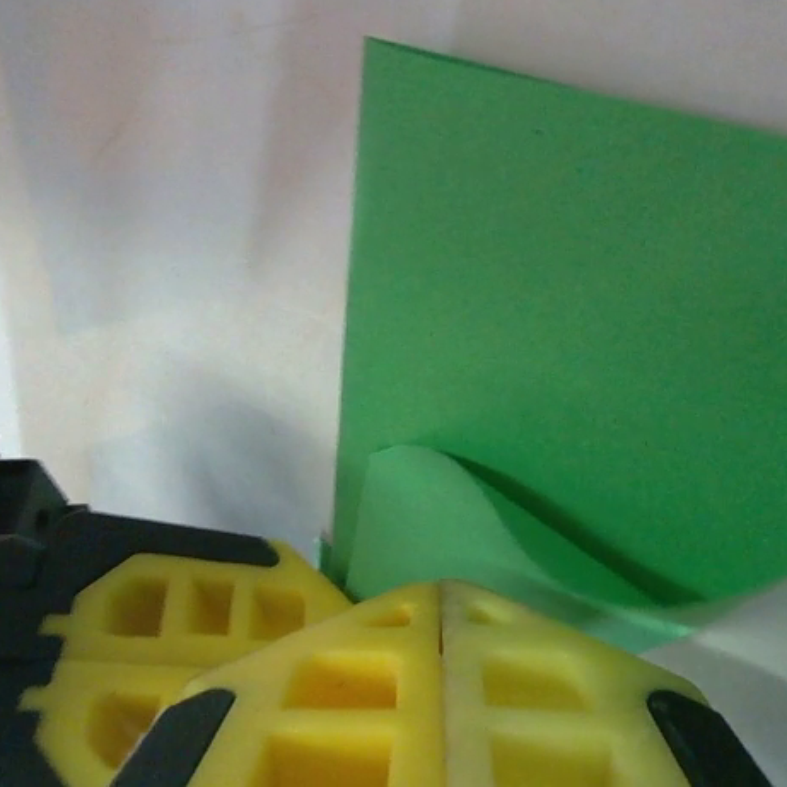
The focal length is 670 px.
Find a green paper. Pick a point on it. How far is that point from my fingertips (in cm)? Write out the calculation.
Where the fingertips would meet: at (441, 617), depth ≈ 9.4 cm
Green paper: at (683, 326), depth ≈ 7.4 cm
Ahead = object depth − fingertip depth = 7.4 − 9.4 = -2.0 cm
Right of the fingertips ≈ 2.7 cm
Down from the fingertips ≈ -3.9 cm
Distance = √(ahead² + right² + down²) = √((-2.0)² + 2.7² + (-3.9)²) = 5.1 cm
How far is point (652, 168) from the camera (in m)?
0.072
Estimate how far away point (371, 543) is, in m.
0.127
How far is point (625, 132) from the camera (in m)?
0.073
